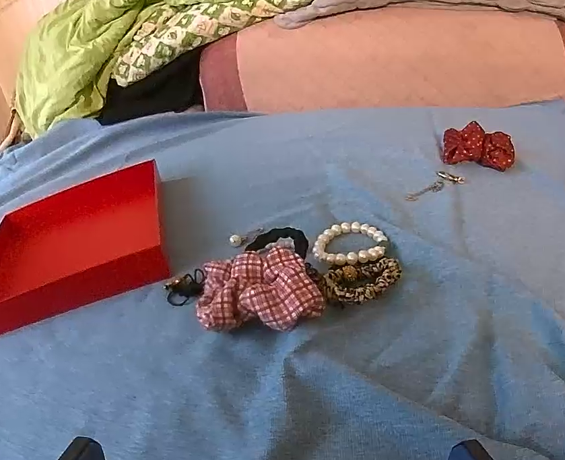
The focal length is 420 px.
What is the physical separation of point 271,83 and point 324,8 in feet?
0.59

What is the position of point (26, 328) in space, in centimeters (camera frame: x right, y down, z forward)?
(-24.5, 8.2, 33.3)

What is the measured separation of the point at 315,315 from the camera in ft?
0.88

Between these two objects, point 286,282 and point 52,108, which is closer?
point 286,282

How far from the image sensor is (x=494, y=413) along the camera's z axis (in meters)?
0.20

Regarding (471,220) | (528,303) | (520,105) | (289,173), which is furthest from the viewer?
(520,105)

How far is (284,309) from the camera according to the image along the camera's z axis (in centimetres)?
25.7

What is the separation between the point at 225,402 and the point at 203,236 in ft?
0.69

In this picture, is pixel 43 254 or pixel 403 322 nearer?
pixel 403 322

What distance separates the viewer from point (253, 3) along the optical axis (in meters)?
0.72

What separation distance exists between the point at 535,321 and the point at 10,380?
0.42 metres

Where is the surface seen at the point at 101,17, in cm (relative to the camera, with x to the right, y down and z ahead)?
(-38.6, -49.2, 77.3)

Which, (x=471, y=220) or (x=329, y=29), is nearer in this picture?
(x=471, y=220)

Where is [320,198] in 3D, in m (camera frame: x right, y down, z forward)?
(0.040, -0.034, 0.440)

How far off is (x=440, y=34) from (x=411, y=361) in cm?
65.9

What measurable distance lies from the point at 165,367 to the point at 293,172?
30.3 centimetres

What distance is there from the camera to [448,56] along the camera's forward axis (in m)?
0.67

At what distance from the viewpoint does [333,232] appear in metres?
0.38

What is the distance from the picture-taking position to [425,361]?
236mm

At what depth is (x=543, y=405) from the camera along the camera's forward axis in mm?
183

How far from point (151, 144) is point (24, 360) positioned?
0.47 m

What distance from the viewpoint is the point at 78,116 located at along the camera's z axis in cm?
82.8

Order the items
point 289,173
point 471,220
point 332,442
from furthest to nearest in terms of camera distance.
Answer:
1. point 289,173
2. point 471,220
3. point 332,442
